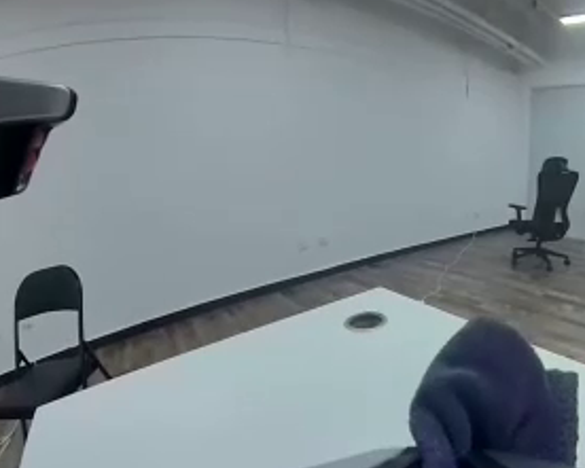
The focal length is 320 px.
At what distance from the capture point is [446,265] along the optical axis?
2771mm

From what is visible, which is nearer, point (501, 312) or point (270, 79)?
point (501, 312)

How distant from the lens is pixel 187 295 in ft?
8.558

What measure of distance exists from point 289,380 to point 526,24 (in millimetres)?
5161

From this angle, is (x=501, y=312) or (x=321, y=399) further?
(x=501, y=312)

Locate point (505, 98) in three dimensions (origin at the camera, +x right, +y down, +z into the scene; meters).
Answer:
(2.612, -1.984, 3.586)

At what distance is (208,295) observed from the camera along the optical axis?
2664mm

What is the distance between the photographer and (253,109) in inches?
103.37

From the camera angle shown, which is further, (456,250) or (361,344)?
(456,250)

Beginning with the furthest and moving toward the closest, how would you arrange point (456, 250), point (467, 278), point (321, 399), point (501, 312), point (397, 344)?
point (456, 250), point (467, 278), point (501, 312), point (397, 344), point (321, 399)

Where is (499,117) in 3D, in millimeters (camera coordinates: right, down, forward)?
(2519, -1682, 3590)

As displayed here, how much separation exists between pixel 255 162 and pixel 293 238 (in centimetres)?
68.6

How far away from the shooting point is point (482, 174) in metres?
3.600

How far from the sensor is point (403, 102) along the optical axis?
3069mm

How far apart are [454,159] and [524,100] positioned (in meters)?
1.716

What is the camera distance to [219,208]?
103.73 inches

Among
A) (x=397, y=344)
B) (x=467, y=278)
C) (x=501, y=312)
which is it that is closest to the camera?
(x=397, y=344)

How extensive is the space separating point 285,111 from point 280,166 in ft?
1.445

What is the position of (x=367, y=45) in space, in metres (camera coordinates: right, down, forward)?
(0.554, -1.767, 2.862)

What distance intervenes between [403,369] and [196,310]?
2522mm

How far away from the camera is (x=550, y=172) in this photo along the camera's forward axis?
2154 mm

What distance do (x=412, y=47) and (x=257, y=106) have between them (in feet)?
5.605

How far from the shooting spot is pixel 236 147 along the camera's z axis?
2620 millimetres
